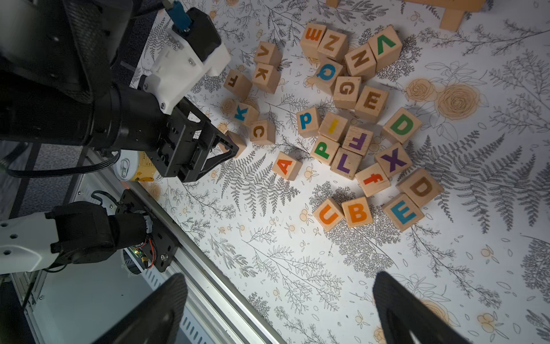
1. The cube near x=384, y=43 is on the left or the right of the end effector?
Hmm, right.
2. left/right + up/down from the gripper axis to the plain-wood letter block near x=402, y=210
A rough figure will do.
Shift 14 cm right and 4 cm down.
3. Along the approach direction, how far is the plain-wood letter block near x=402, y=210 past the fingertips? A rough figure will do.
Something like 11 cm.
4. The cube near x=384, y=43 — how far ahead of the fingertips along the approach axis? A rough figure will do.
21 cm.
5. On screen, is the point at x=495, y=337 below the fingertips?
Yes.
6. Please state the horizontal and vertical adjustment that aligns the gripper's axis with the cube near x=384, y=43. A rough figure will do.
It's 13 cm right and 11 cm up in the gripper's frame.
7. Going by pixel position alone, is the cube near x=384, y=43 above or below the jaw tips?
In the picture, the cube near x=384, y=43 is above the jaw tips.
